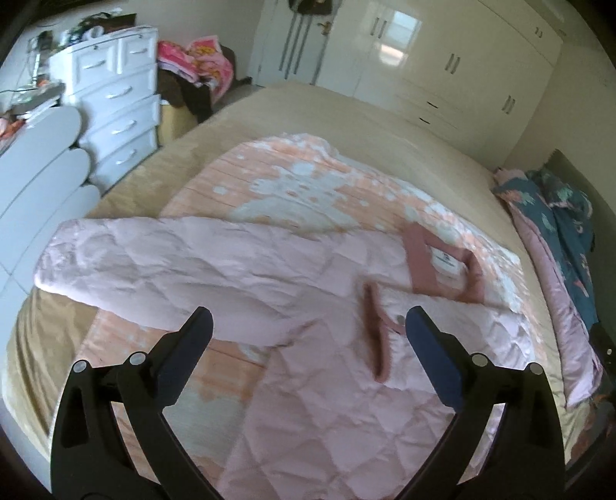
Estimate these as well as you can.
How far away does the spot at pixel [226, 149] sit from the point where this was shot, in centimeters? The depth is 52.3 cm.
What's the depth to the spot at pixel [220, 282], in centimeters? Maybe 27.8 cm.
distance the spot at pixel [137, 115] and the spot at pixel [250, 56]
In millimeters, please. Best guess: 2284 mm.
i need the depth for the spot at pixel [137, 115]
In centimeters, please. 85.0 cm or so.
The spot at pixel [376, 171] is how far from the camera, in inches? 24.6 in.
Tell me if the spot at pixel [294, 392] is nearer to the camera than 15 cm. No.
